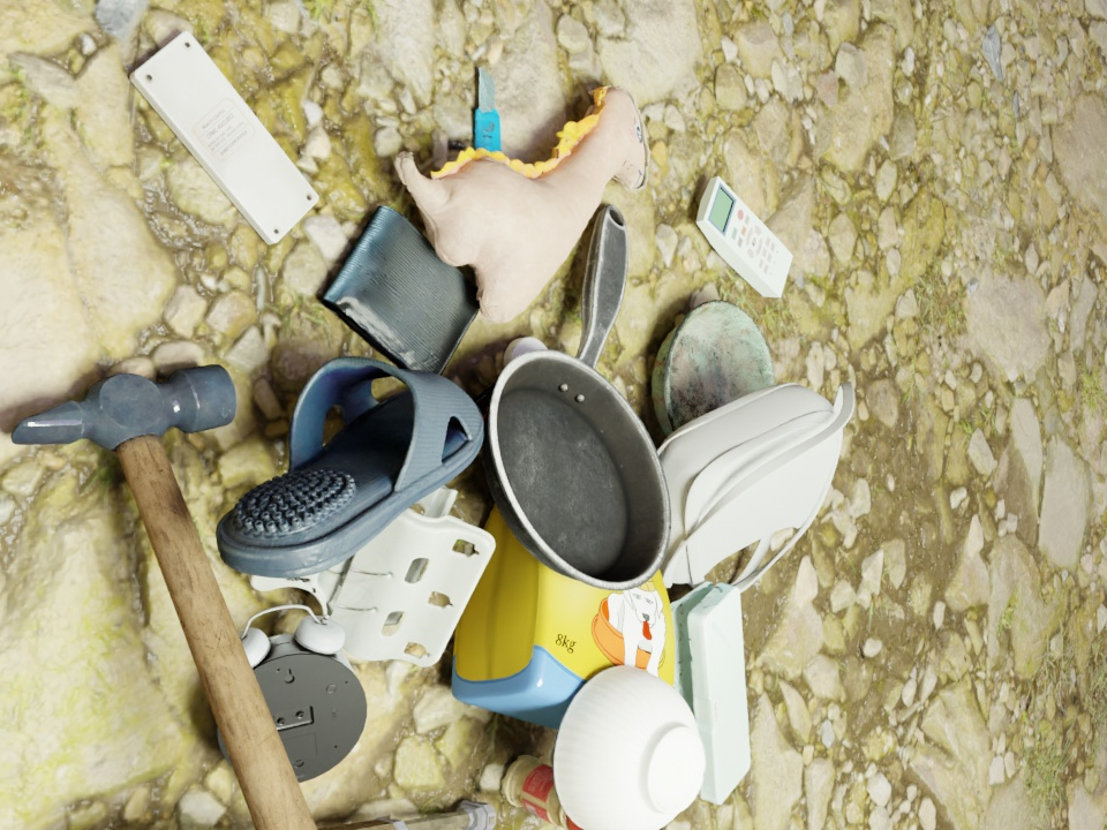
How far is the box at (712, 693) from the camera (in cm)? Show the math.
Edge pixels: (703, 582), (723, 802)
Physical size across the line of sight ≈ 19.6 cm
Size in the image = √((723 - 703)² + (802 - 582)²) = 221 px
Focal length ≈ 1060 px
Depth = focal length × physical size / size in the image = 1060 × 19.6 / 221 = 94.0 cm
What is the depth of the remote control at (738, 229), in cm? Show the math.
Edge pixels: (700, 197), (785, 286)
Physical size across the line of sight ≈ 11.8 cm
Size in the image = √((785 - 700)² + (286 - 197)²) = 123 px
Depth = focal length × physical size / size in the image = 1060 × 11.8 / 123 = 101.7 cm
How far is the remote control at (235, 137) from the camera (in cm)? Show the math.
Edge pixels: (154, 52), (297, 223)
Physical size across the line of sight ≈ 14.6 cm
Size in the image = √((297 - 154)² + (223 - 52)²) = 223 px
Depth = focal length × physical size / size in the image = 1060 × 14.6 / 223 = 69.4 cm
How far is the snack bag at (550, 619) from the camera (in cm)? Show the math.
Edge pixels: (461, 615), (677, 676)
Physical size across the line of sight ≈ 17.6 cm
Size in the image = √((677 - 461)² + (676 - 615)²) = 224 px
Depth = focal length × physical size / size in the image = 1060 × 17.6 / 224 = 83.3 cm
